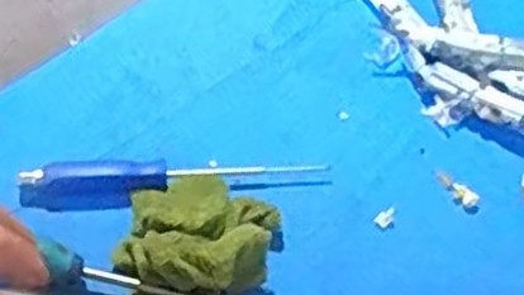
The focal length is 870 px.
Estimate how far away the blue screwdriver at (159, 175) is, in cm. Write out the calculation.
Opposite edges: (17, 192), (323, 165)
Physical size parallel to the image plane: about 19.3 cm
Size in pixels = sqrt((323 - 17)^2 + (192 - 165)^2) = 307 px
Depth = focal length * physical size / size in pixels = 870 * 19.3 / 307 = 54.7 cm
